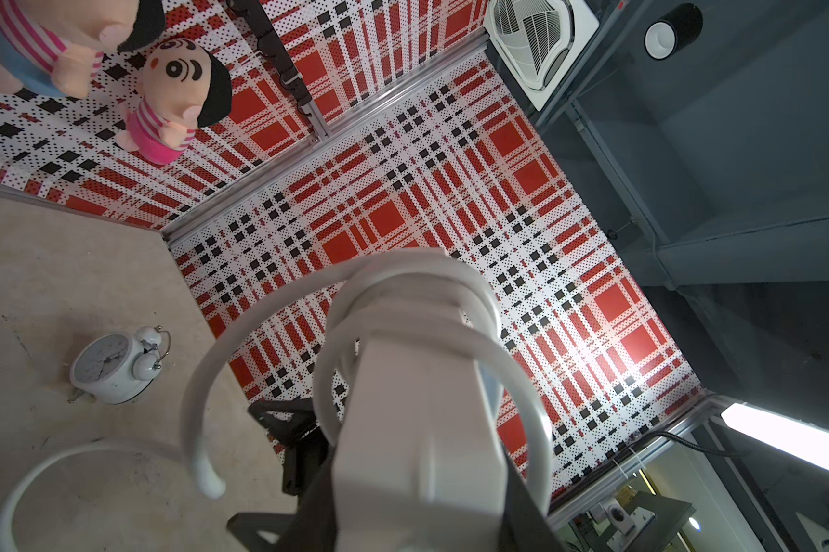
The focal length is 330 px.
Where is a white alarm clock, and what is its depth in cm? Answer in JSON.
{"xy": [117, 364], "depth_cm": 42.3}
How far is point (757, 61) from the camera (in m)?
2.04
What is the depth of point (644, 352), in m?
0.80
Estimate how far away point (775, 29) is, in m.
1.88
